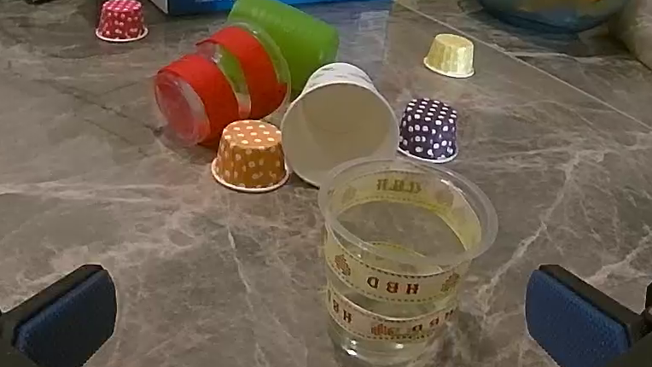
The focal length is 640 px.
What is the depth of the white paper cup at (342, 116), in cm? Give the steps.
Real size: about 6.7 cm
Edges: (282, 140), (384, 100)
Size in pixels = sqrt((384 - 282)^2 + (140 - 100)^2) = 110 px
Depth = focal length * real size / size in pixels = 640 * 6.7 / 110 = 39.0 cm
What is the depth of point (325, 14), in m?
0.721
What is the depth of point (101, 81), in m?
0.498
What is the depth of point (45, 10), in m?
0.628
